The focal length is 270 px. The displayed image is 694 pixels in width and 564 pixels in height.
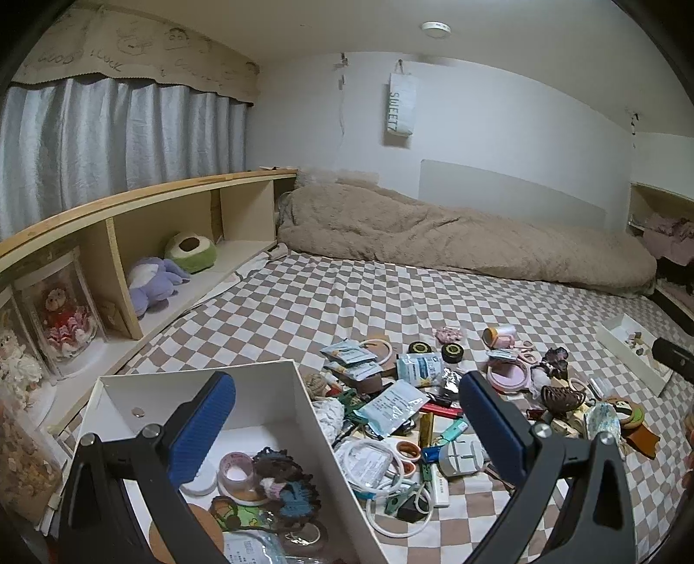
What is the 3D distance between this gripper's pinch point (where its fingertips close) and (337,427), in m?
0.223

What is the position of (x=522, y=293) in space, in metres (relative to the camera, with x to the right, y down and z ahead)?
(0.627, -0.015, 0.787)

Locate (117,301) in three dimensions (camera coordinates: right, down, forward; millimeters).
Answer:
(-432, 6, 373)

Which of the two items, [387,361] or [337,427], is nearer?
[337,427]

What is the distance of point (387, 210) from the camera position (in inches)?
38.18

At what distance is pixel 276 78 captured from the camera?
38.59 inches

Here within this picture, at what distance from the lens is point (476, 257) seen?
0.912 metres

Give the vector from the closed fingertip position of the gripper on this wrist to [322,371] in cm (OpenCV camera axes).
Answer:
(-3.8, 9.8, 34.2)

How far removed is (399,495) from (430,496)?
0.138 feet

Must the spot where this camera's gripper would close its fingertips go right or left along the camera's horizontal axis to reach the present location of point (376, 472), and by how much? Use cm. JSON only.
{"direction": "right", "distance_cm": 3.9}

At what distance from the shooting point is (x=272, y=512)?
0.199 metres

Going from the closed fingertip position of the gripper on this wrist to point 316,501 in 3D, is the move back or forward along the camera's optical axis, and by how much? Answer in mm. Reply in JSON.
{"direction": "forward", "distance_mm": 80}

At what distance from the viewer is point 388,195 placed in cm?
105.1

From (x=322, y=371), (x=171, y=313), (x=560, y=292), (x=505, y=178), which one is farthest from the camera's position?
(x=505, y=178)

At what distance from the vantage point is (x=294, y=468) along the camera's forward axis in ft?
0.818

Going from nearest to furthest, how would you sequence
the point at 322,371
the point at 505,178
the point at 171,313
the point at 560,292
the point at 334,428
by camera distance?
the point at 334,428 → the point at 322,371 → the point at 171,313 → the point at 560,292 → the point at 505,178

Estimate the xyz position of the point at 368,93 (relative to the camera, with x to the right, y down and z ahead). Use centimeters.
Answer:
(11.2, -94.7, 96.9)

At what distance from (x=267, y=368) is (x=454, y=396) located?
12.18 inches

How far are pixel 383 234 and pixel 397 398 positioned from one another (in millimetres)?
698

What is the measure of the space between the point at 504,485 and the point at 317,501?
251 millimetres

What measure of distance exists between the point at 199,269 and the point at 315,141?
0.834m

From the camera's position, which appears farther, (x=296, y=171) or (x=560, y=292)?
(x=296, y=171)

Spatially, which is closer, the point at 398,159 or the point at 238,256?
the point at 238,256

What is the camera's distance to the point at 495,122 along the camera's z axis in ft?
2.957

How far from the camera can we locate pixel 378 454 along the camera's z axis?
0.296 metres

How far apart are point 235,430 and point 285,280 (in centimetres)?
50.6

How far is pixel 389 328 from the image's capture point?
0.610m
